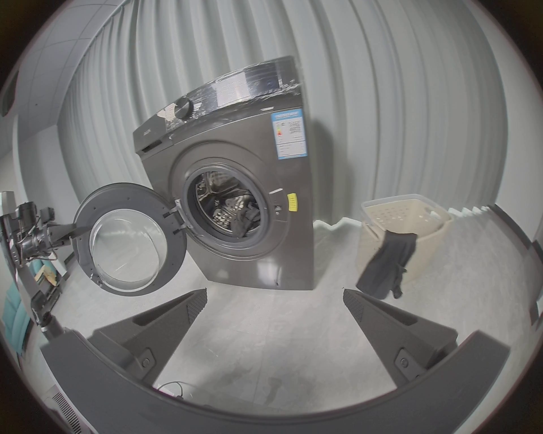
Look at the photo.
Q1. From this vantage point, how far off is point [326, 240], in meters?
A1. It's roughly 0.927 m from the lens.

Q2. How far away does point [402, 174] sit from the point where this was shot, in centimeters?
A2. 75.5 cm or so.

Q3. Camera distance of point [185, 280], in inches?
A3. Depth: 32.2 in.

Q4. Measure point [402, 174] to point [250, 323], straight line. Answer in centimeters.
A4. About 124.2 cm, straight-line.

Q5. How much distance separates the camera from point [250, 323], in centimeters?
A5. It's about 56.1 cm away.

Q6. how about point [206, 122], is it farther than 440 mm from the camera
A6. Nope.

